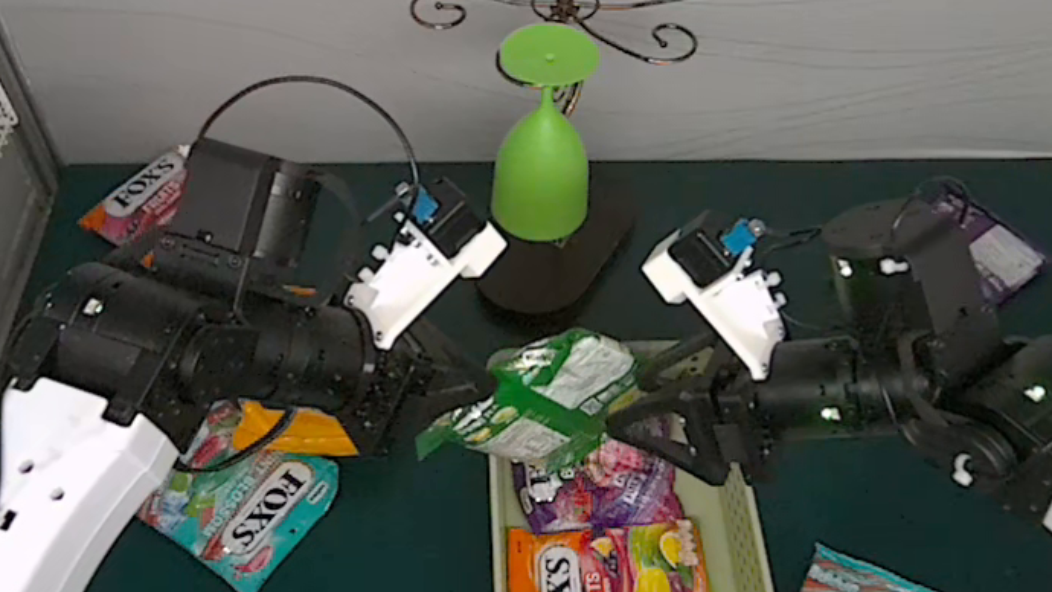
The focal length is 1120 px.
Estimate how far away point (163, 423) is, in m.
0.475
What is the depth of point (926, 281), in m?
0.546
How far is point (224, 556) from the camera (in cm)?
93.2
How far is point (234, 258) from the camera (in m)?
0.531
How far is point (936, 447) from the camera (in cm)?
55.5
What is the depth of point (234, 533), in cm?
94.2
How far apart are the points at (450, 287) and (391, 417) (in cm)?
7.7
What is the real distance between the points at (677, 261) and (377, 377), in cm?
17.8
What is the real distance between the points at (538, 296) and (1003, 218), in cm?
50.3
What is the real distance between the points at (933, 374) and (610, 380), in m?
0.224
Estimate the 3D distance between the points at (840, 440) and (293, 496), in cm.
52.2
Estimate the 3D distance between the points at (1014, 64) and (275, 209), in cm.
91.6
